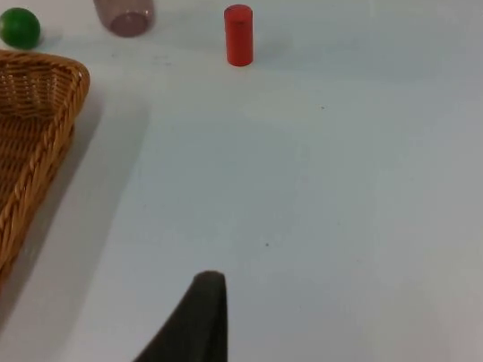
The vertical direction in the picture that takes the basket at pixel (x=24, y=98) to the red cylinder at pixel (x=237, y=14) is up.
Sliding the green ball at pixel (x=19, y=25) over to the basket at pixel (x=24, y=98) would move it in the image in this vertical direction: down.
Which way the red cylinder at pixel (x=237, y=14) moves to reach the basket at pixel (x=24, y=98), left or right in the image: left.
